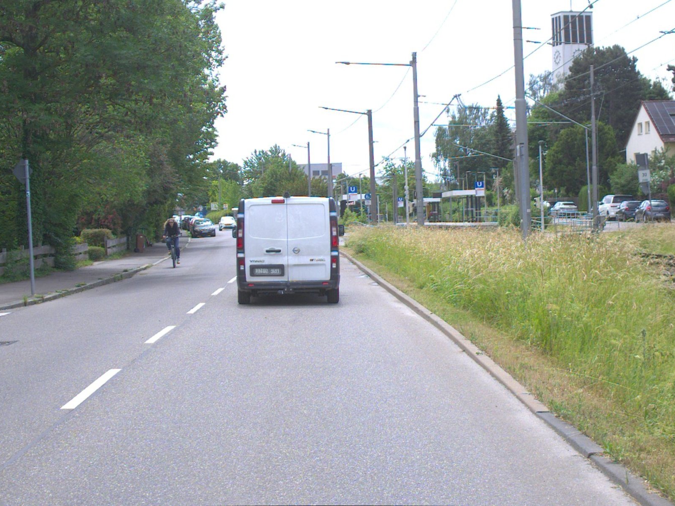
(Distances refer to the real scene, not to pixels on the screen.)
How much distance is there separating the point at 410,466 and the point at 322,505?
1392 mm

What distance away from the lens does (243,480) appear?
8.42 metres

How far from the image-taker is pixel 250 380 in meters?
13.6

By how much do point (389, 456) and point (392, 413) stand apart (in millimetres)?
1945

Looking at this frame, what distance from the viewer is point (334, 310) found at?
78.1 feet

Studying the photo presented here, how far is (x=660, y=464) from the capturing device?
8567 millimetres

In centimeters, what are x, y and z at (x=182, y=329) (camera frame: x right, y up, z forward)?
(-207, -102, 1933)

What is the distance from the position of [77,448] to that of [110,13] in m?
38.3

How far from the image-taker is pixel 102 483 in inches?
328

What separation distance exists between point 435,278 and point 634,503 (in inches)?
862

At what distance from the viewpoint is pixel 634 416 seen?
34.5 feet

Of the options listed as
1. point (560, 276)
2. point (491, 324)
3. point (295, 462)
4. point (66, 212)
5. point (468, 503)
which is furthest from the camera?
point (66, 212)

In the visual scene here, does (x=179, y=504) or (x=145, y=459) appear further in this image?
(x=145, y=459)

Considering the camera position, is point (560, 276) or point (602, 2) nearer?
point (560, 276)

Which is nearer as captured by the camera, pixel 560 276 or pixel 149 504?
pixel 149 504

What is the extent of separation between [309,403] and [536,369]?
2689 millimetres

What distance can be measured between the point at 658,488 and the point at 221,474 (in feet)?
8.32

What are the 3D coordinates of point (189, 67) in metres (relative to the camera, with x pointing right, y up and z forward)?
(-4.29, 5.33, 41.81)

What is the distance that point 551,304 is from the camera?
1545 cm

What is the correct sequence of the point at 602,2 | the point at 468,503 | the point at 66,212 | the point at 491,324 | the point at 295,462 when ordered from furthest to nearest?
the point at 66,212, the point at 602,2, the point at 491,324, the point at 295,462, the point at 468,503

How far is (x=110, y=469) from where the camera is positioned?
28.7ft

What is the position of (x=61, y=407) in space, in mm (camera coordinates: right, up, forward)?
(-2248, -1249, 11763)

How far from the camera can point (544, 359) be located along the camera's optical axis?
14250mm
